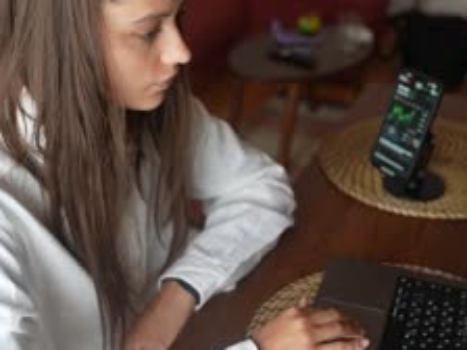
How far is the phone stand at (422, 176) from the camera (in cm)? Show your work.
Opposite edges: (383, 188), (434, 143)
Actual span across the view ≈ 10.9 cm
Apparent span = √((434 - 383)² + (188 - 143)²) = 68 px
Focal length ≈ 710 px
Depth = focal length · actual span / apparent span = 710 · 10.9 / 68 = 113.8 cm
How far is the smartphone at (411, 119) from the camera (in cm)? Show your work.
Opposite edges: (425, 74), (389, 178)
Actual span across the view ≈ 17.8 cm
Apparent span = √((425 - 389)² + (178 - 74)²) = 110 px
Depth = focal length · actual span / apparent span = 710 · 17.8 / 110 = 114.9 cm
